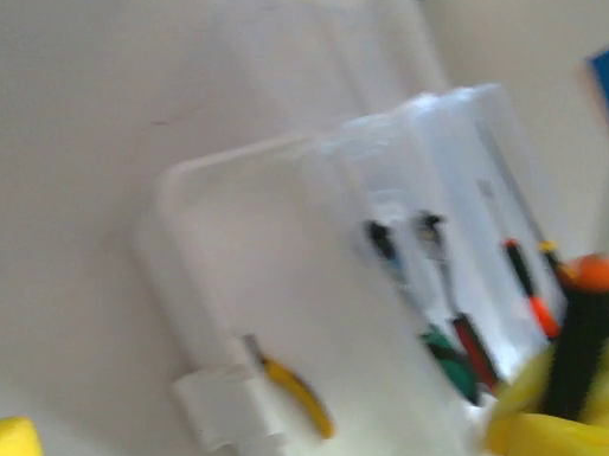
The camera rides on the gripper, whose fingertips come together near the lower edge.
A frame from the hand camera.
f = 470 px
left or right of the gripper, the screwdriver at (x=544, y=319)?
right
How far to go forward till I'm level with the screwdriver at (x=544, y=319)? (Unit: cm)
roughly 22.4 cm
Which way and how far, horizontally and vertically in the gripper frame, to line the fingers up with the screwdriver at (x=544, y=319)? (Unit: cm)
right by 20.3 cm, then down by 11.0 cm
